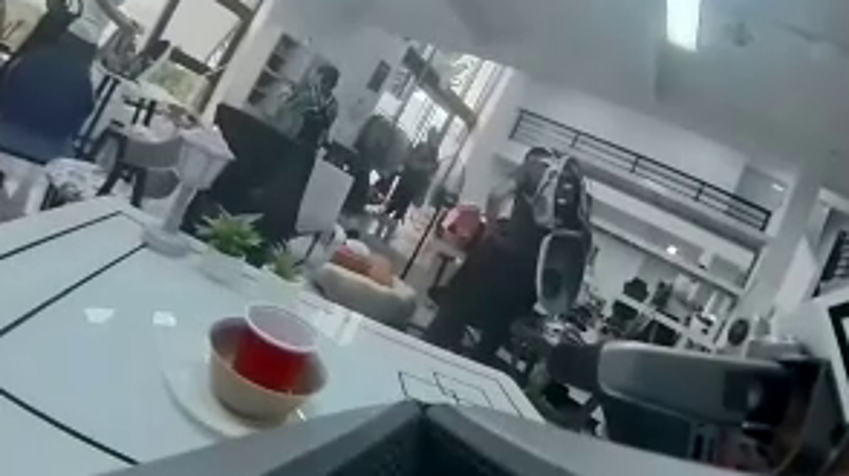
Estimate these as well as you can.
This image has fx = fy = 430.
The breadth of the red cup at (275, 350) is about 2.5in.
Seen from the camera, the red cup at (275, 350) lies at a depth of 14.0in.
